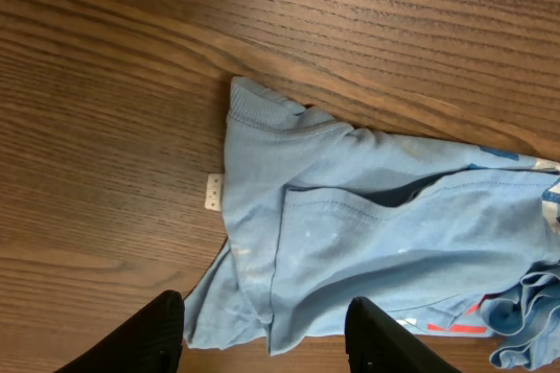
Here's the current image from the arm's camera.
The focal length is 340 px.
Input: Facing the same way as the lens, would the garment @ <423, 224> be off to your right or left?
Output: right
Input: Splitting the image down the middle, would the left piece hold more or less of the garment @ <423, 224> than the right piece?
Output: less
